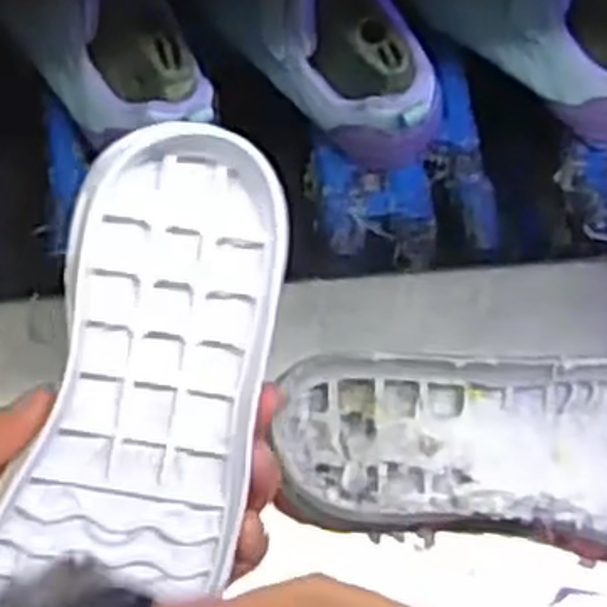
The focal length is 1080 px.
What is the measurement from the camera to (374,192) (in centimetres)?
57.9

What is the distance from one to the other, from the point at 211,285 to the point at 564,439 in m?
0.225

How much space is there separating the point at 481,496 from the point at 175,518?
166 mm

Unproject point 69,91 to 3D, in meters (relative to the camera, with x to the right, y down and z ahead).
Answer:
(-0.118, -0.107, 0.538)

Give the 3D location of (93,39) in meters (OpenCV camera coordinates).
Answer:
(-0.103, -0.129, 0.521)

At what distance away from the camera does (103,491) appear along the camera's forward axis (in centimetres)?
34.2

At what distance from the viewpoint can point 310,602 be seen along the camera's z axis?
0.294m

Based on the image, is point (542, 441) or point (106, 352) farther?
point (542, 441)

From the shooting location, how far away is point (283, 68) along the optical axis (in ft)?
1.825

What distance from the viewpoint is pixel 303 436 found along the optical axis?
1.549ft

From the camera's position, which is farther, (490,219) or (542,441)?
(490,219)

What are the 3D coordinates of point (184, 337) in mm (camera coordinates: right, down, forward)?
(-38, 11, 339)

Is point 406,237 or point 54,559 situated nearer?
point 54,559

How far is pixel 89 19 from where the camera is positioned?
0.516 metres

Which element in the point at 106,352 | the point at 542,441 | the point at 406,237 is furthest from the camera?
the point at 406,237

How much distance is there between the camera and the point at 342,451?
1.555 ft

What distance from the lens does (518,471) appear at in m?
0.483

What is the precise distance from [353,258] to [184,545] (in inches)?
9.97

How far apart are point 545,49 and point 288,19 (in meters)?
0.141

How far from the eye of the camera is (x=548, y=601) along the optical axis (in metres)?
0.486

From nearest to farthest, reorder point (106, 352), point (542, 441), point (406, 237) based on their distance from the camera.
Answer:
point (106, 352), point (542, 441), point (406, 237)

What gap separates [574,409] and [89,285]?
0.263 meters
